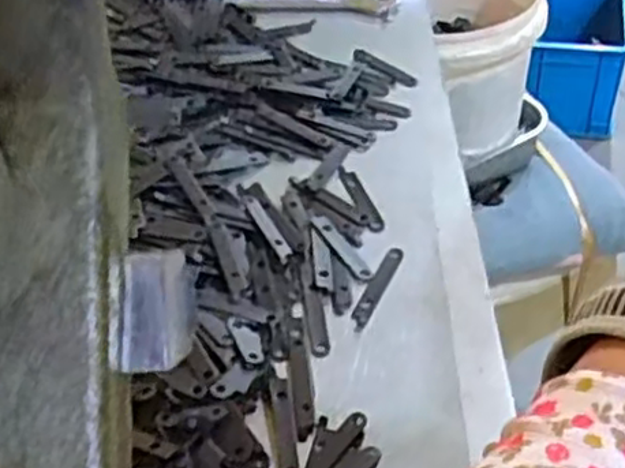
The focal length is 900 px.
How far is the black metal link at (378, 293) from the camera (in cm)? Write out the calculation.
Edges: (398, 248), (353, 328)
Actual span ≈ 4.4 cm
Span in the image = √((398 - 353)² + (328 - 248)²) = 92 px
Distance = focal length × actual span / span in the image = 900 × 4.4 / 92 = 43.0 cm
